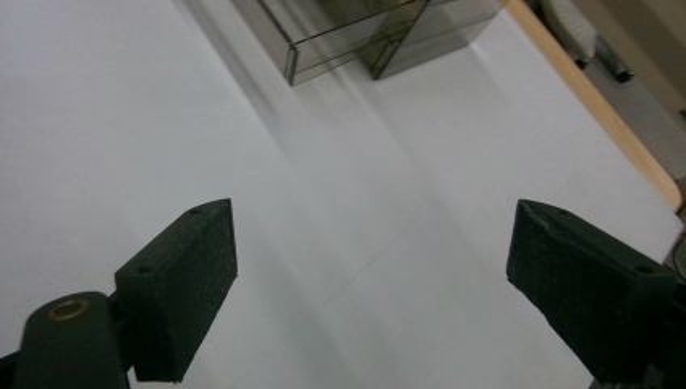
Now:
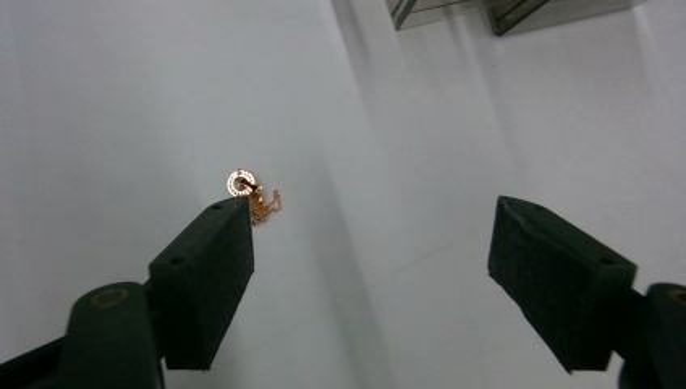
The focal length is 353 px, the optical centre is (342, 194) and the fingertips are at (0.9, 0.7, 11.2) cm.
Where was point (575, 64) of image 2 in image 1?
[443, 89]
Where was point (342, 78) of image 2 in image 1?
[256, 132]
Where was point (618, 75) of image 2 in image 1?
[479, 92]
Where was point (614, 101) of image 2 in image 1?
[483, 111]
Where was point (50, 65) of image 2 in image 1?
out of view
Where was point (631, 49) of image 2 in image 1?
[481, 73]
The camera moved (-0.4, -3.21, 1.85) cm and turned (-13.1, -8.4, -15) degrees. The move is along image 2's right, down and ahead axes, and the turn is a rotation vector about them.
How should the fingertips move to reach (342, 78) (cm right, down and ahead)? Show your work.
Same point in image 1: (256, 132)
Lens distortion: small
Without the rotation = (256, 132) rotated by (13.1, 8.4, 15) degrees = (335, 32)
Parallax in y = 32 − 78 = -46 px
Pixels from centre = 32 − 194 = -162 px
Depth = (focal length × move down − pixels from centre × move ahead) / parallax = (353 × (-3.21) − (-162) × 1.85) / (-46) = (-1133.13 − (-299.7)) / (-46) = -833.43 / (-46) = 18.1 cm
Right of the camera = (x − centre x) × depth / focal length = (342 − 342) × 18.1 / 353 = 0.0 cm
Down from the camera = (y − centre y) × depth / focal length = (78 − 194) × 18.1 / 353 = -5.9 cm
From the fingertips = (right, down, depth) − fingertips = (0.0, -5.9, 18.1) − (0.9, 0.7, 11.2) = (-0.9, -6.6, 6.9) cm
Between the fingers? no
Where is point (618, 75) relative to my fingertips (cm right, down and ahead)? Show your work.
Same point in image 1: (479, 92)
Lens distortion: small
Without the rotation = (479, 92) rotated by (13.1, 8.4, 15) degrees = (597, 40)
Parallax in y = 40 − 75 = -35 px
Pixels from centre = 40 − 194 = -154 px
Depth = (focal length × move down − pixels from centre × move ahead) / parallax = (353 × (-3.21) − (-154) × 1.85) / (-35) = (-1133.13 − (-284.9)) / (-35) = -848.23 / (-35) = 24.2 cm
Right of the camera ≈ 19.2 cm
Down from the camera ≈ -8.2 cm
From the fingertips = (right, down, depth) − fingertips = (19.2, -8.2, 24.2) − (0.9, 0.7, 11.2) = (18.3, -8.9, 13.0) cm
Between the fingers? no
